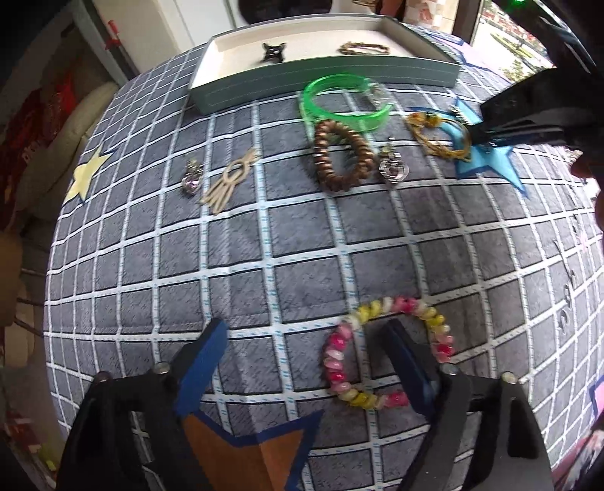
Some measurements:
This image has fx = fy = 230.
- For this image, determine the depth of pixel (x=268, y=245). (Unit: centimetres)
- Approximately 13.9 centimeters
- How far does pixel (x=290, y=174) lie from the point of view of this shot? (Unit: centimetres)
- Approximately 15.3 centimeters
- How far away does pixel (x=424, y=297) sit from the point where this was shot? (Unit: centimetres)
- Approximately 12.1 centimeters
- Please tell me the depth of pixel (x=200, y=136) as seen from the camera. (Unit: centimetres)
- Approximately 17.8 centimeters
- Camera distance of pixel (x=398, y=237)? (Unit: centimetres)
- Approximately 13.3 centimeters
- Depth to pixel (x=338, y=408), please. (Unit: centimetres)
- Approximately 10.8 centimeters
